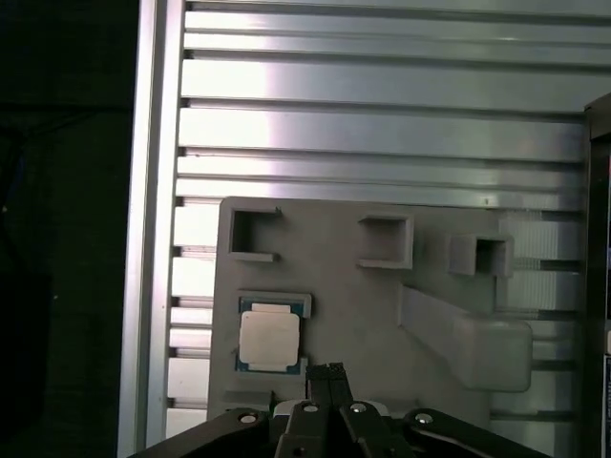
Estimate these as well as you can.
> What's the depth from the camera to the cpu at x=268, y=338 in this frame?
roughly 27.8 cm
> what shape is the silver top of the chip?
it's roughly square with rounded corners and small tabs at the top and bottom.
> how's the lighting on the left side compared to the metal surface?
the far left is almost black, while the metal is lit with bright reflections.
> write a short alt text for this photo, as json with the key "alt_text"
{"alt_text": "wrist camera view of a grey fixture plate holding a square chip, on a ribbed metal surface"}
